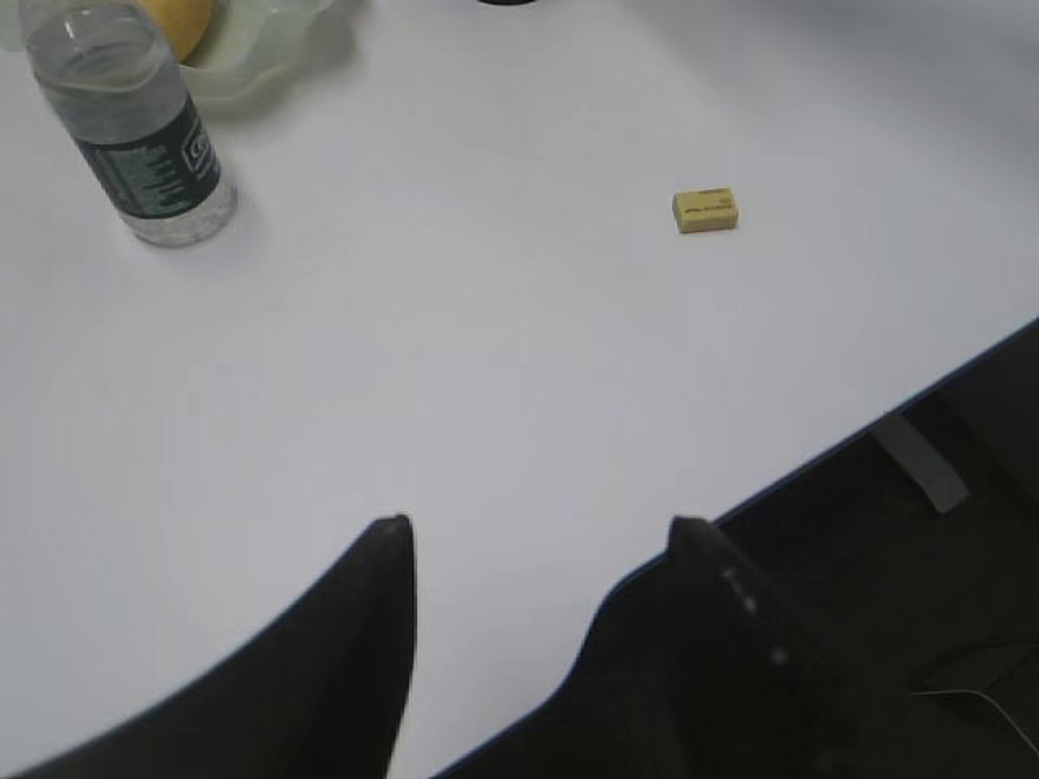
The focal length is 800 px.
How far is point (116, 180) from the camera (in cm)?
39.5
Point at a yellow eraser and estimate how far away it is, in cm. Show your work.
Pixel: (708, 210)
Opposite edges: (674, 214), (735, 207)
Apparent span = √((735 − 674)² + (214 − 207)²) = 61 px
Actual span ≈ 3.4 cm
Depth = focal length × actual span ÷ apparent span = 800 × 3.4 ÷ 61 = 44.6 cm
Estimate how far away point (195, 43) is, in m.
0.517
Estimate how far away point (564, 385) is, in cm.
39.1
